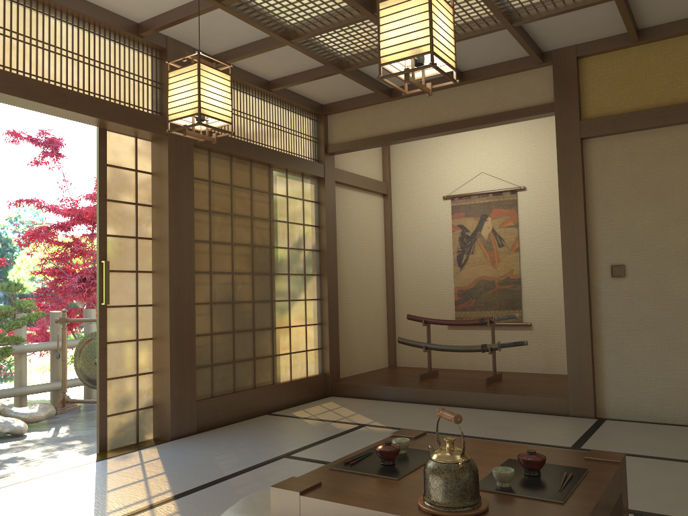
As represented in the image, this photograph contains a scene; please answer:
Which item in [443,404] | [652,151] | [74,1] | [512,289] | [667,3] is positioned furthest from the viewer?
[512,289]

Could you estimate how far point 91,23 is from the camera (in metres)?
4.03

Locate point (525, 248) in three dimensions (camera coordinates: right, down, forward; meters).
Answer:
(1.95, -0.10, 6.43)

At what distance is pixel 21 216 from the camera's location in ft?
31.7

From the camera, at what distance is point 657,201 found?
179 inches

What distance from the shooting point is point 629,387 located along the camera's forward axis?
4.60 meters

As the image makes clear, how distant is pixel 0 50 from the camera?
3.52 meters

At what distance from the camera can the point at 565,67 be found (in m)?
4.87

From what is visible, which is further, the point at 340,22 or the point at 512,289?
the point at 512,289

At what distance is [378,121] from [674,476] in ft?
13.0

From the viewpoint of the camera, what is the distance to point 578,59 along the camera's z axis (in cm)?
489

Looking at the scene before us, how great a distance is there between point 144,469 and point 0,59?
258cm

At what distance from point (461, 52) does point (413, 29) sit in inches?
119

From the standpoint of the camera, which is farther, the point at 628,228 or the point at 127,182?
the point at 628,228

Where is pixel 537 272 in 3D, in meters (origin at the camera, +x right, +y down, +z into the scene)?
(2.06, 0.15, 6.34)

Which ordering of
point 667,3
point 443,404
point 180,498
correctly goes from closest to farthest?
point 180,498 → point 667,3 → point 443,404

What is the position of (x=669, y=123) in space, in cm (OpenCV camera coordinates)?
(243, -101, 445)

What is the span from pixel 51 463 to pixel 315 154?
3.67 m

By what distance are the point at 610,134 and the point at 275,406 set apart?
143 inches

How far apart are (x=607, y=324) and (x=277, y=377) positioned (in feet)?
9.38

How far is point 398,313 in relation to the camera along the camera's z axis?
7.23m

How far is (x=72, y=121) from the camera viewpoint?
10265 millimetres

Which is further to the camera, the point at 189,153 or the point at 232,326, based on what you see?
the point at 232,326
